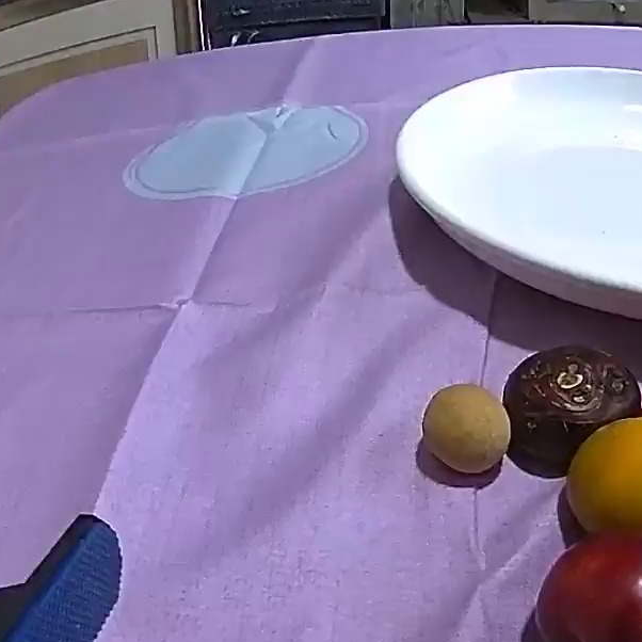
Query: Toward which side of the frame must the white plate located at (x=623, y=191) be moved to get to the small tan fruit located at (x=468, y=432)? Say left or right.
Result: Left
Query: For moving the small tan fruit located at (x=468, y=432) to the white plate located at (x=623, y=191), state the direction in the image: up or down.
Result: Up
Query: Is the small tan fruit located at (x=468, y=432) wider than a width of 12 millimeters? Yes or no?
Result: Yes
